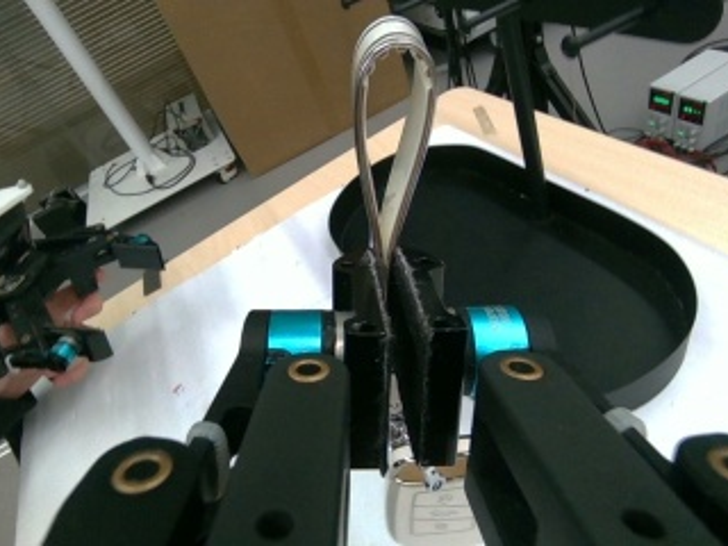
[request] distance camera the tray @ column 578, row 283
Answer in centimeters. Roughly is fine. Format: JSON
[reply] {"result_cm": 34}
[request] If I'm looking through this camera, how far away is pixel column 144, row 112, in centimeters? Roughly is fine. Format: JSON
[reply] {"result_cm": 212}
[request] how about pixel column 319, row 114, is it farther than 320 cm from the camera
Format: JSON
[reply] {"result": false}
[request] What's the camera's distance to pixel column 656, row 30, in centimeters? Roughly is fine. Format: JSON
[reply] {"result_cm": 20}
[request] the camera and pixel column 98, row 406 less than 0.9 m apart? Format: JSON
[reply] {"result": true}
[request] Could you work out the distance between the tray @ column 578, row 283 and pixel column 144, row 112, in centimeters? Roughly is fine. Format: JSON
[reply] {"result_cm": 222}
